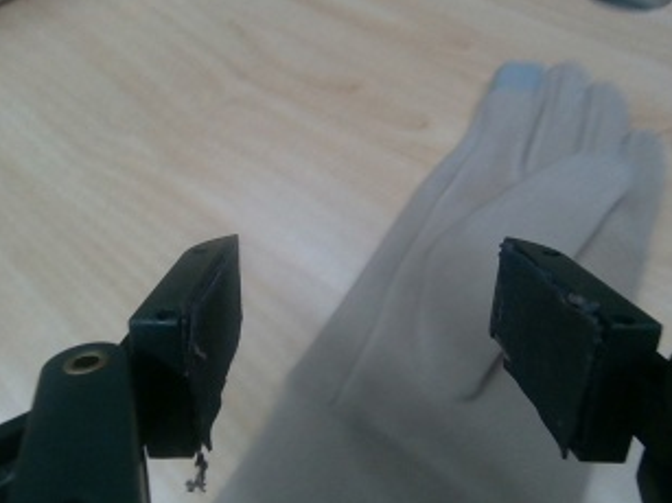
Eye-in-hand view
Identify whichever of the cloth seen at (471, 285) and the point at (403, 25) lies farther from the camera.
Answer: point at (403, 25)
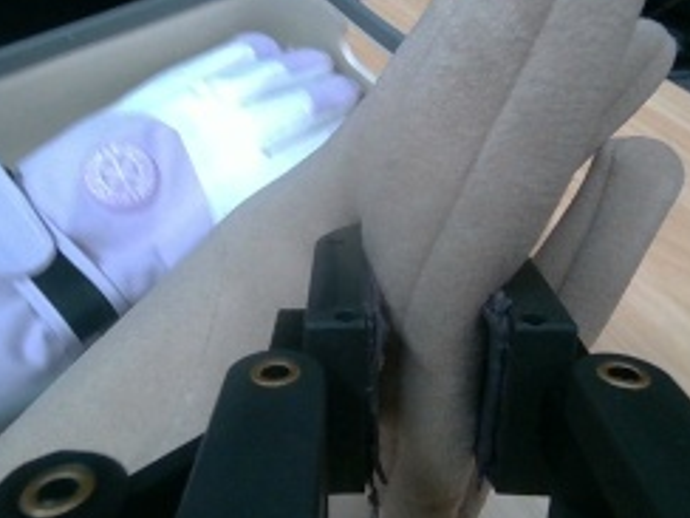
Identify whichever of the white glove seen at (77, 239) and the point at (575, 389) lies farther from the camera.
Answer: white glove seen at (77, 239)
